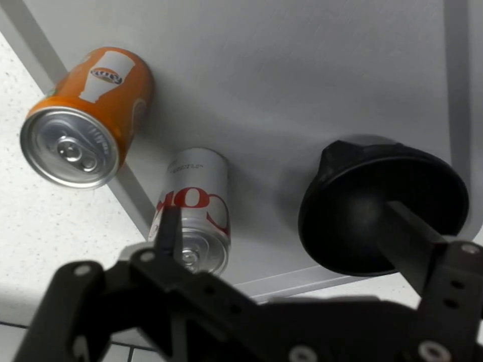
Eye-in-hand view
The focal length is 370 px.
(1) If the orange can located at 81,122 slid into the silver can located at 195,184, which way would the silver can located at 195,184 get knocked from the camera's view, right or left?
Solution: Right.
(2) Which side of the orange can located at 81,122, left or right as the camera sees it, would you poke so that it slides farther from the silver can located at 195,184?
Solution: Right.
